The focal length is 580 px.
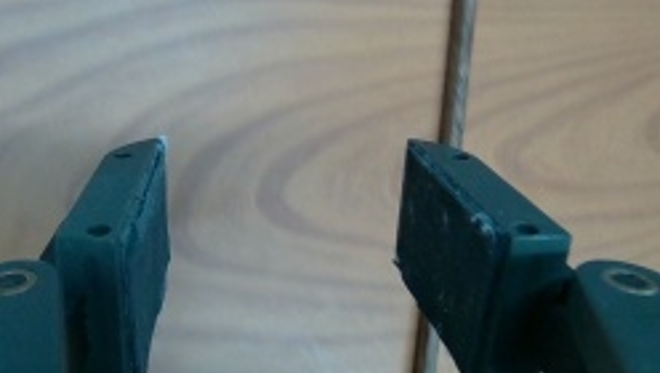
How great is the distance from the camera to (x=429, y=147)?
108mm

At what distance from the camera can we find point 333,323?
157mm

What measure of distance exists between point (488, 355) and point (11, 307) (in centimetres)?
6.4

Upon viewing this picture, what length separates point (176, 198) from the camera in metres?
0.134

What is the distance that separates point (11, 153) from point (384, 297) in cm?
10.5

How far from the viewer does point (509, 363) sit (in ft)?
0.282

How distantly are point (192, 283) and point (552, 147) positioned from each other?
0.144 metres

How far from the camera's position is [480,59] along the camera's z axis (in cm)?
20.3

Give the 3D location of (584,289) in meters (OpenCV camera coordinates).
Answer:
(0.031, 0.013, 0.076)

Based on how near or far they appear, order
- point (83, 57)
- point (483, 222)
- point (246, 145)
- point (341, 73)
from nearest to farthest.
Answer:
point (483, 222) < point (83, 57) < point (246, 145) < point (341, 73)

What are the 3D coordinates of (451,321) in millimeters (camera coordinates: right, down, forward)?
(18, 21, 94)

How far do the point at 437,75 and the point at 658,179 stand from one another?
125 mm

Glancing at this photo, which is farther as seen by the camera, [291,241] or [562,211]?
[562,211]

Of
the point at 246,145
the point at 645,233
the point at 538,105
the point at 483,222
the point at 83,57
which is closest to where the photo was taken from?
the point at 483,222

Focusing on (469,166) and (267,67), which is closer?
(469,166)

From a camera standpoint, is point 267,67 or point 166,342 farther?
point 267,67

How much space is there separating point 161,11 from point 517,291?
0.104 metres

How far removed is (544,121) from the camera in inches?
8.60

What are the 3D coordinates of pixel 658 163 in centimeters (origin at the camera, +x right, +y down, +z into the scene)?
(13.4, -0.9, 25.9)

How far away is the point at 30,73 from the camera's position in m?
0.118

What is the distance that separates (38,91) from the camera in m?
0.118

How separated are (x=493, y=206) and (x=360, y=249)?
0.080m

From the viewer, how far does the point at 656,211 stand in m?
0.254
